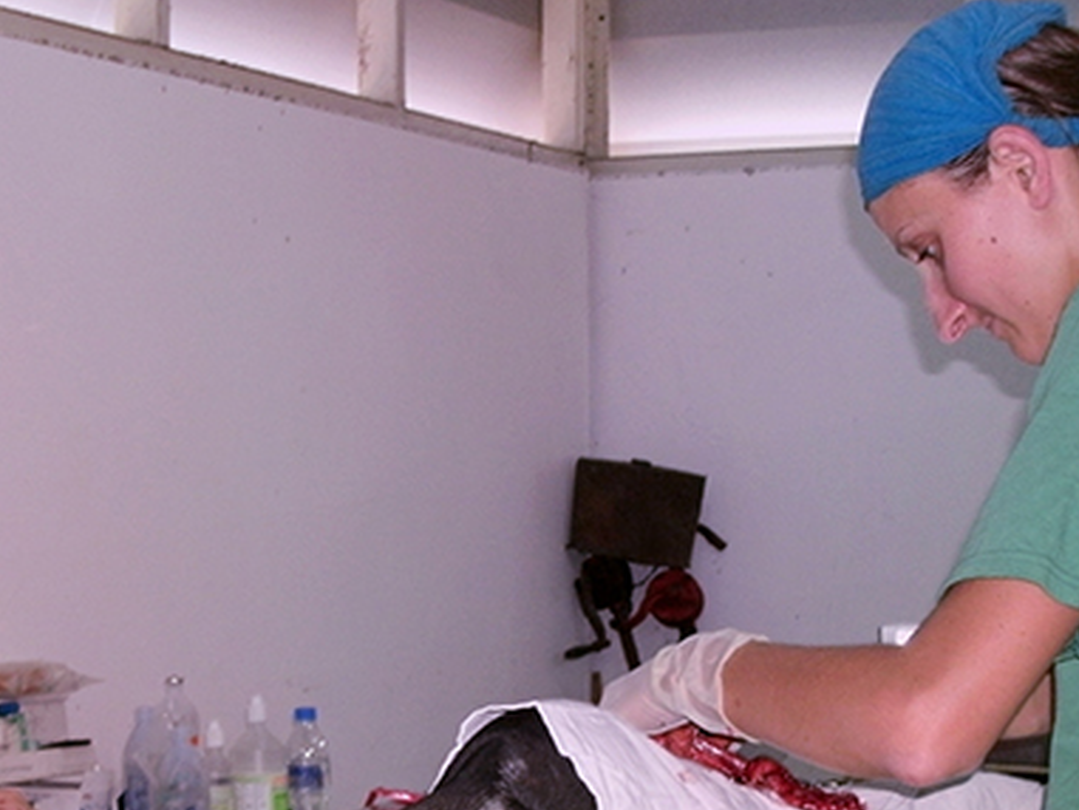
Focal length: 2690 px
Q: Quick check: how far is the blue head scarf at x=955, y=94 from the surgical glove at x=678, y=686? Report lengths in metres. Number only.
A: 0.44
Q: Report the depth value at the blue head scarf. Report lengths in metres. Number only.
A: 1.71
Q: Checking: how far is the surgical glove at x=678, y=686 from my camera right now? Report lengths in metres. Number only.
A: 1.88
